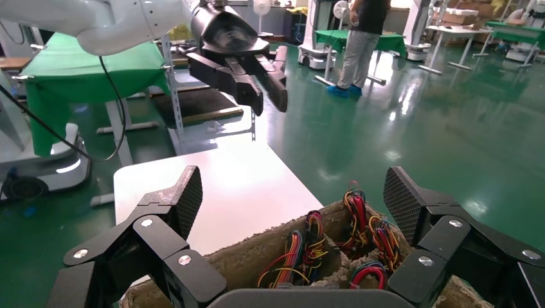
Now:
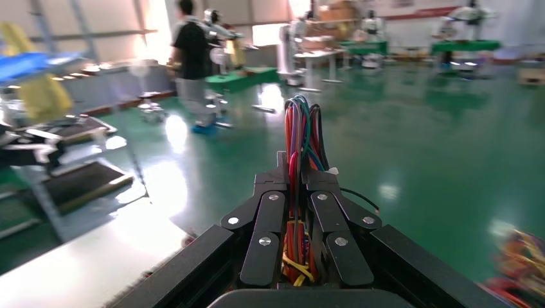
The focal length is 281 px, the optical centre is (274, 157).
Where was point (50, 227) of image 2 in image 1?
[166, 132]
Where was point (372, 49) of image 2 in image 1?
[527, 38]
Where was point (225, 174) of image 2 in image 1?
[321, 133]
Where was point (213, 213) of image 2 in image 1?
[302, 167]
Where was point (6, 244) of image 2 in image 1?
[133, 135]
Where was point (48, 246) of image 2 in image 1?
[162, 148]
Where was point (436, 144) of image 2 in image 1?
out of view
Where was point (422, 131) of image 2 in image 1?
out of view
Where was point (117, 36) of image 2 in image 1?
out of view
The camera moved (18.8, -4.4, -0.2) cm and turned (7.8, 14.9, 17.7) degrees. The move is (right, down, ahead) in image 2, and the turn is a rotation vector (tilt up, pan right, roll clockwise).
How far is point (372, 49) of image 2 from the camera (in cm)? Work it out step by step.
Match in image 1: (527, 38)
Lens distortion: small
With the camera's turn undone = (527, 38) rotated by (-7.8, -14.9, -17.7) degrees = (379, 48)
Disparity in x = 379 − 372 = 7 px, too small to triangulate
Estimated depth ≈ 636.3 cm
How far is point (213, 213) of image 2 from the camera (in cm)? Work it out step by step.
Match in image 1: (302, 167)
Lens distortion: small
With the camera's turn undone = (302, 167) rotated by (-7.8, -14.9, -17.7) degrees = (237, 208)
Disparity in x = 237 − 213 = 24 px
Pixels from centre = 237 − 274 = -37 px
Depth = (focal length × move right − pixels from centre × move ahead) ÷ disparity = (281 × 18.8 − (-37) × (-0.2)) ÷ 24 = (5282.8 − 7.4) ÷ 24 = 5275.4 ÷ 24 = 219.8 cm
